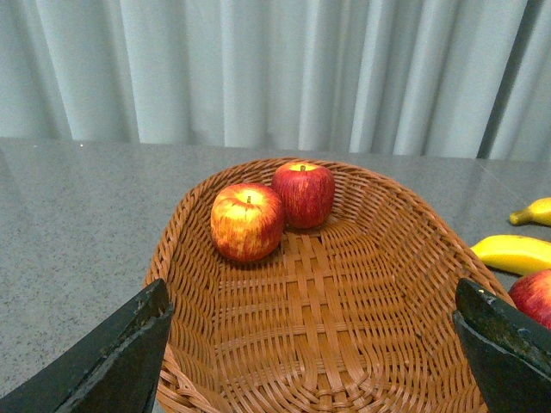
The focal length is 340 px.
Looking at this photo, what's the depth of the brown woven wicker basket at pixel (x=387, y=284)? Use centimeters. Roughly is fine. 31 centimeters
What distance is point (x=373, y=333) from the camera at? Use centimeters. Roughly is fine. 26 centimeters
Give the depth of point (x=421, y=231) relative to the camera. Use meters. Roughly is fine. 0.31 meters
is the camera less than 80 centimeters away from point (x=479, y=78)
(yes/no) yes
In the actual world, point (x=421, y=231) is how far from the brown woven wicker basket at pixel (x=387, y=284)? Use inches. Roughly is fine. 2 inches
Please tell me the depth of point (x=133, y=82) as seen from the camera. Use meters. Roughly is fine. 0.60 meters
